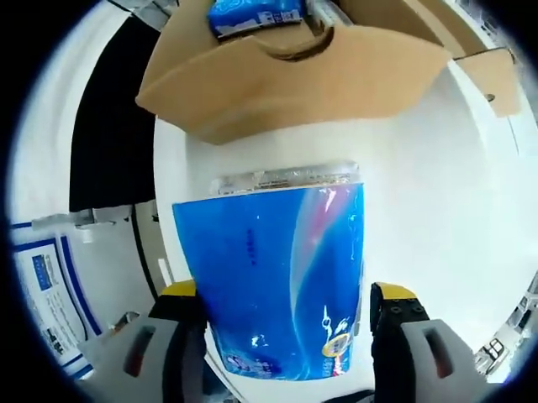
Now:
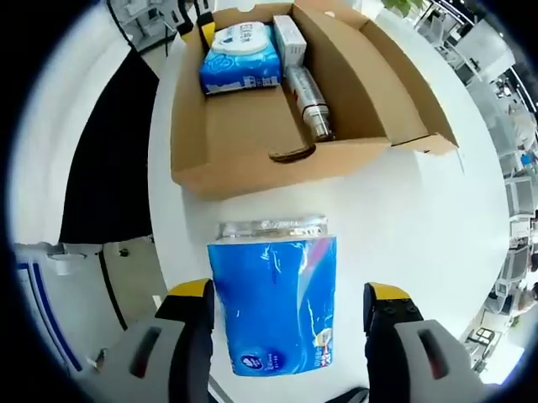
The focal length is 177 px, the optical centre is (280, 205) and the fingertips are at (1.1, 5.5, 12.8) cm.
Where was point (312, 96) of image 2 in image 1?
[341, 22]
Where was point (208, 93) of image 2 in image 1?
[220, 36]
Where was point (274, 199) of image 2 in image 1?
[295, 142]
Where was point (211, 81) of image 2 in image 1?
[221, 22]
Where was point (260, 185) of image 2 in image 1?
[268, 112]
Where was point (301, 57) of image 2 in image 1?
out of view
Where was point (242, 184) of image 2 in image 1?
[237, 104]
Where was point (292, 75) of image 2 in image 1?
[315, 7]
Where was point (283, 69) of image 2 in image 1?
[306, 4]
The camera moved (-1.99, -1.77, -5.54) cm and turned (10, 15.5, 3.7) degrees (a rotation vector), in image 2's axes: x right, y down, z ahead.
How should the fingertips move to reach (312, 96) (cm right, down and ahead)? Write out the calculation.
In image 1: (341, 22)
Lens distortion: too large to triangulate
Estimated depth ≈ 17.0 cm
Right of the camera ≈ 3.6 cm
Down from the camera ≈ -12.4 cm
Offset = (right, down, depth) − fingertips = (3.6, -12.4, 17.0) − (1.1, 5.5, 12.8) = (2.5, -17.9, 4.2) cm
Between the fingers? no
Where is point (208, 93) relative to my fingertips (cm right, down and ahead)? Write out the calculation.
In image 1: (220, 36)
Lens distortion: too large to triangulate
Estimated depth ≈ 18.4 cm
Right of the camera ≈ -9.6 cm
Down from the camera ≈ -14.8 cm
Offset = (right, down, depth) − fingertips = (-9.6, -14.8, 18.4) − (1.1, 5.5, 12.8) = (-10.7, -20.3, 5.6) cm
Between the fingers? no
